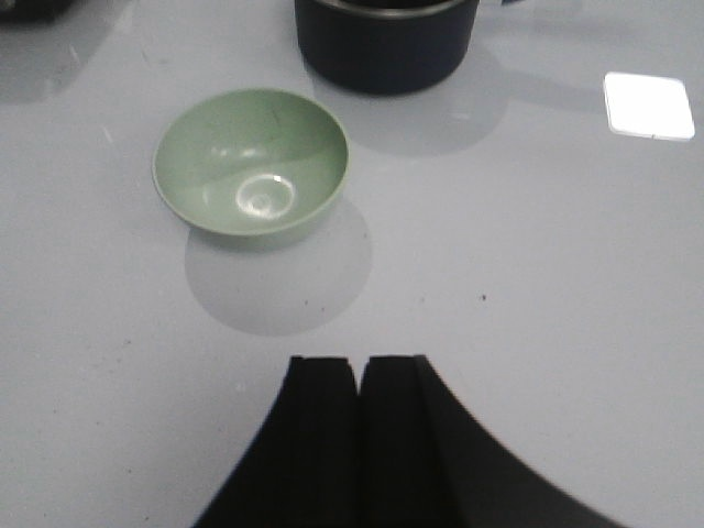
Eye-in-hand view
Q: I want to know how far pixel 194,84 is from the camera. [mm]
A: 491 mm from the camera.
Q: What depth does the camera see pixel 482,336 at? [mm]
A: I'd estimate 367 mm.
Q: If I drew a straight line from pixel 366,178 to pixel 146,393, how long would it be? [mm]
A: Approximately 226 mm.
Q: Pixel 584,160 closer than pixel 381,282?
A: No
Q: farther from camera: pixel 366,178 or pixel 146,393?
A: That's pixel 366,178.
